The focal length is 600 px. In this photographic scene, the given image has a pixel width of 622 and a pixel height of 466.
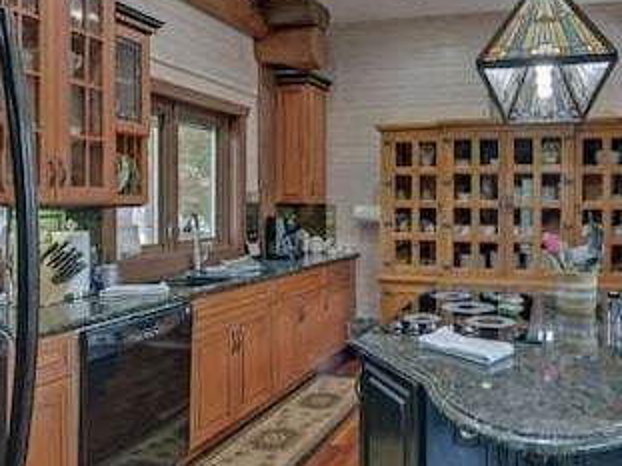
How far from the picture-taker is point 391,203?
5206 millimetres

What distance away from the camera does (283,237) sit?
5.30 meters

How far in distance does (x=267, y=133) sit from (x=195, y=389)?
2.67 meters

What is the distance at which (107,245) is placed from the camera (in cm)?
378

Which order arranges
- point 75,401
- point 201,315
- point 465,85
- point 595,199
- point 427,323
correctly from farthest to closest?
point 465,85 → point 595,199 → point 201,315 → point 75,401 → point 427,323

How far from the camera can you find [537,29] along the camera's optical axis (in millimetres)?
2284

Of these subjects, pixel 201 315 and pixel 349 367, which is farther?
pixel 349 367

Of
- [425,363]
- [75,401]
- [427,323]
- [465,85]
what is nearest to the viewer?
[425,363]

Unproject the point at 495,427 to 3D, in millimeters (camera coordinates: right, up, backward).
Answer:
(417, -441, -1293)

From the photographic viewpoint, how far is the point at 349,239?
586 centimetres

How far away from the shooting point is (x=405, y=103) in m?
5.62

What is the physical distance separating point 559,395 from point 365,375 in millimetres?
779

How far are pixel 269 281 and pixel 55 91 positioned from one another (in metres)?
1.71

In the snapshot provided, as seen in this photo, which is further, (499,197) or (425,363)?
(499,197)

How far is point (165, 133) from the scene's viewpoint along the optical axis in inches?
179

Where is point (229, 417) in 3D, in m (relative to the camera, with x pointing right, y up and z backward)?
(-0.46, -1.10, -3.72)

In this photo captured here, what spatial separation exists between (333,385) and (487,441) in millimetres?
3401

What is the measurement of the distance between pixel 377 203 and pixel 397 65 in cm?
132

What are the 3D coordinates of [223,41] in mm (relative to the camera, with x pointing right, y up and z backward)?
(-639, 1485, -4889)

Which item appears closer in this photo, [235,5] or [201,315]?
[201,315]

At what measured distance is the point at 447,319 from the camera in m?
2.39

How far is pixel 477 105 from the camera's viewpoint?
535 cm

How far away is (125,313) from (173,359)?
42cm
